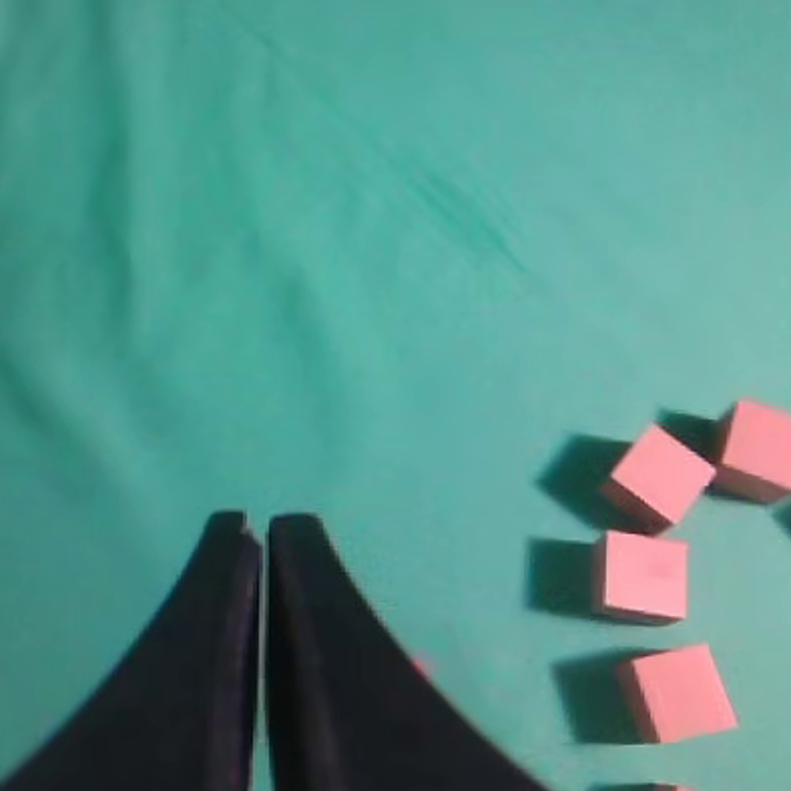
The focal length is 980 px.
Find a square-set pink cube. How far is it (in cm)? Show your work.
Pixel: (663, 476)
Edge pixels: (633, 514), (683, 447)
Span in pixels = sqrt((683 - 633)^2 + (514 - 447)^2) = 84 px
Actual span: about 3.5 cm
Distance = focal length * actual span / span in pixels = 980 * 3.5 / 84 = 40.8 cm
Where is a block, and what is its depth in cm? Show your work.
Pixel: (641, 571)
Edge pixels: (595, 577), (687, 577)
Span in pixels = 687 - 595 = 92 px
Actual span: about 3.5 cm
Distance = focal length * actual span / span in pixels = 980 * 3.5 / 92 = 37.3 cm
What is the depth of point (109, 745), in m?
0.072
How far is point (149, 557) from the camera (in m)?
0.435
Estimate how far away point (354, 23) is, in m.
0.547
